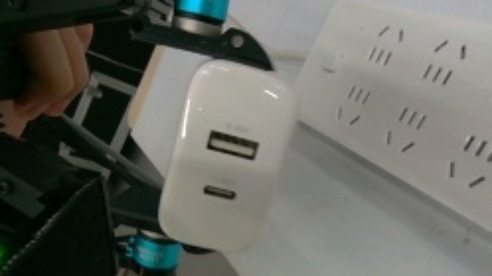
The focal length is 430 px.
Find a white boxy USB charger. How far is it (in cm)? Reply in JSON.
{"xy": [240, 105], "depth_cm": 10.4}
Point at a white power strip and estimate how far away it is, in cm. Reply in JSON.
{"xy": [467, 101], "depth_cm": 20.7}
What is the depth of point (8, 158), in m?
0.13
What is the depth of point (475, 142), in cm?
19.9
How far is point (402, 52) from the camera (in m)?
0.24
